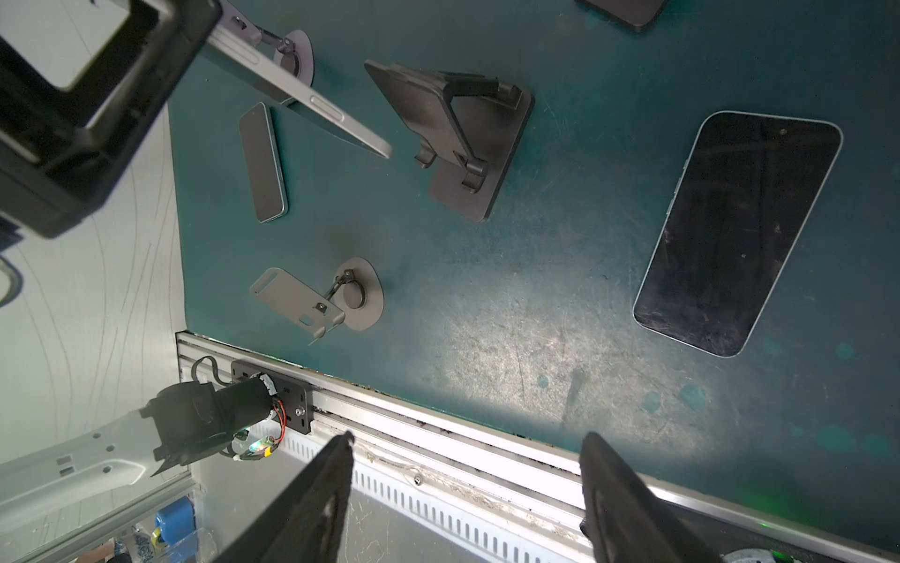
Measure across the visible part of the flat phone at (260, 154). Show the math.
Real size: about 15.3 cm
Edge pixels: (252, 107), (273, 219)
Apparent size = sqrt((273 - 252)^2 + (219 - 107)^2) = 114 px
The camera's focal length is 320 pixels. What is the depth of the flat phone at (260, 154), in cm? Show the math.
Distance = focal length * real size / apparent size = 320 * 15.3 / 114 = 42.9 cm
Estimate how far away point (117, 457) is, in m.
0.331
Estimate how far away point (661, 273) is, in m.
0.233
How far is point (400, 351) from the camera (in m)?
0.368
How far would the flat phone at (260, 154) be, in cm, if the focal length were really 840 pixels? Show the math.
Distance = focal length * real size / apparent size = 840 * 15.3 / 114 = 112.7 cm
